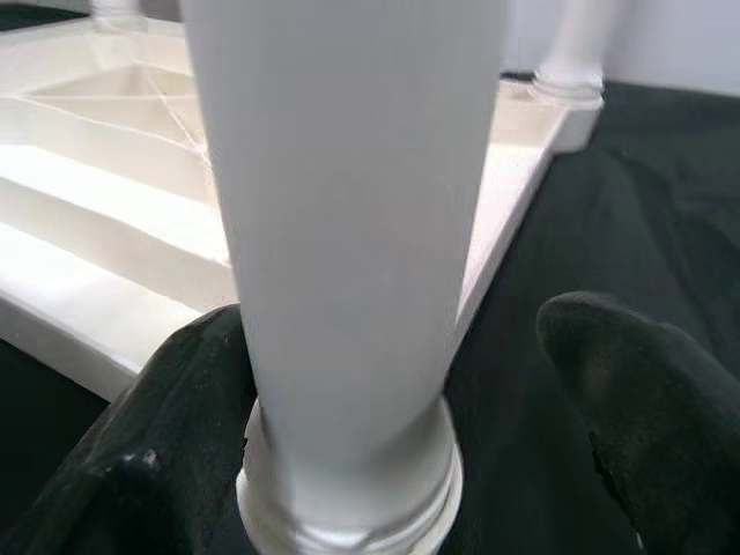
[request] Let me know the depth of the spot at pixel (448, 226). Use a full sentence.
[reply] From where the picture was taken, the spot at pixel (448, 226) is about 0.058m away.
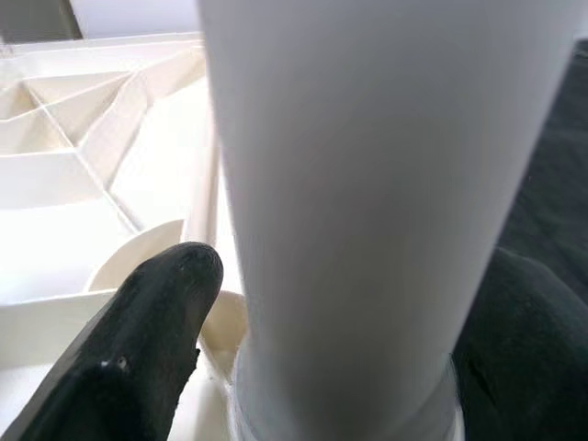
[request] Let me know the depth of the leg at pixel (368, 183). Use a full sentence.
[reply] From where the picture was taken, the leg at pixel (368, 183) is about 0.043m away.
